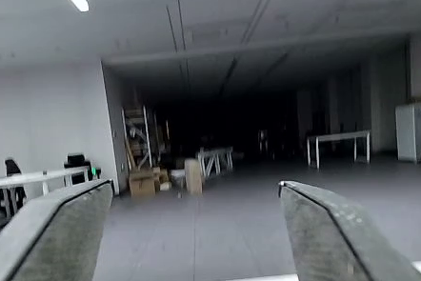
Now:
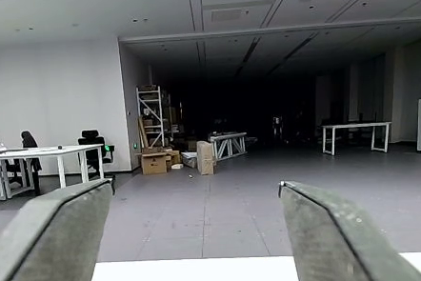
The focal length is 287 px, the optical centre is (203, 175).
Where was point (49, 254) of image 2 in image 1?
on the gripper
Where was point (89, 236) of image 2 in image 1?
on the gripper
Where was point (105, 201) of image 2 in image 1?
on the gripper
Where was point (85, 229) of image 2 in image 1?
on the gripper
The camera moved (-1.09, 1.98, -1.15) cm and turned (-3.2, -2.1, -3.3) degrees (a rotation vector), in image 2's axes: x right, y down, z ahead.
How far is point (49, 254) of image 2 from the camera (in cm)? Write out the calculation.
Same point in image 1: it moves with the camera, so can't triangulate
Depth: about 6.4 cm
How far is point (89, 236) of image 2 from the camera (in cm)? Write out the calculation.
Same point in image 1: it moves with the camera, so can't triangulate
Depth: about 8.3 cm
